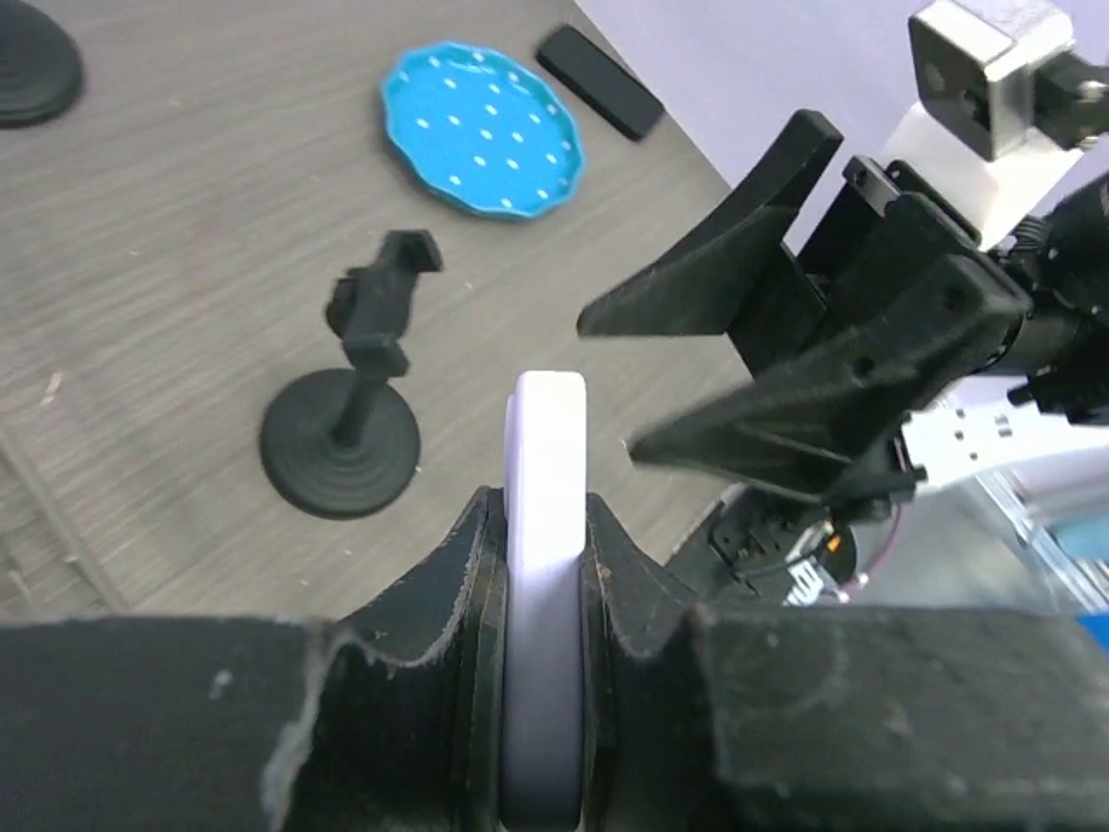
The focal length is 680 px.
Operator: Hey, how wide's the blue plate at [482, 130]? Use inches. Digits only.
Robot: 7.8
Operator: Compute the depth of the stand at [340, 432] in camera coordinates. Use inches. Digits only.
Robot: 18.4
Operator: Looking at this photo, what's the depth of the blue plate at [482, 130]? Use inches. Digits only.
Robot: 25.6
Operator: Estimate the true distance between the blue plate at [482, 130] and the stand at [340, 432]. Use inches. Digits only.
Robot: 13.7
